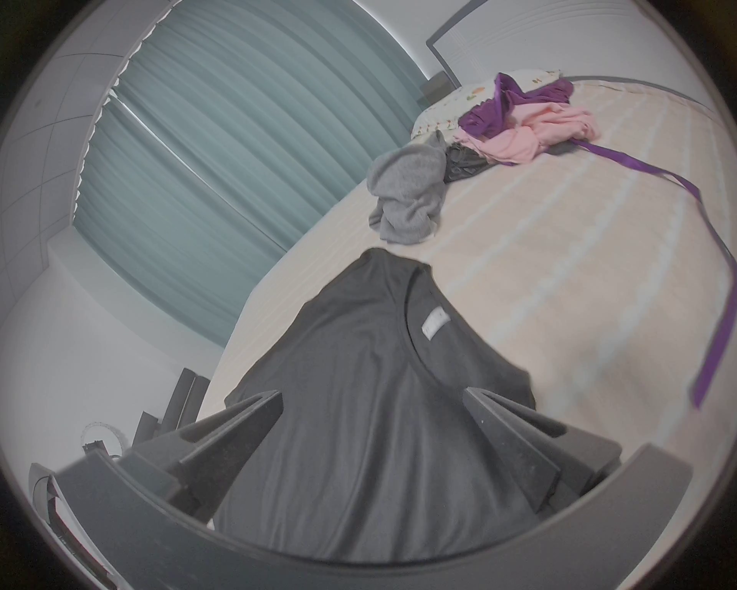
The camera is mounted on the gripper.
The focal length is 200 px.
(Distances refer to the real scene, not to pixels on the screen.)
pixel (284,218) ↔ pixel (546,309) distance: 1.62 m
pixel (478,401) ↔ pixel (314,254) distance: 0.70 m
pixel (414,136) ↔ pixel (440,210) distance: 0.98 m
